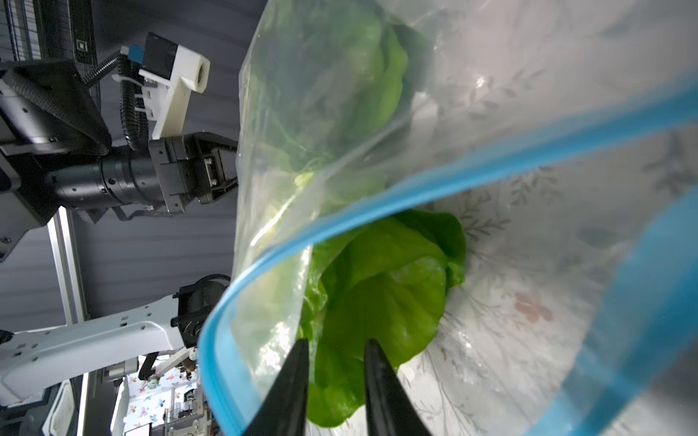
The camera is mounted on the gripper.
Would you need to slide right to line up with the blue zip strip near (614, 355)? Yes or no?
yes
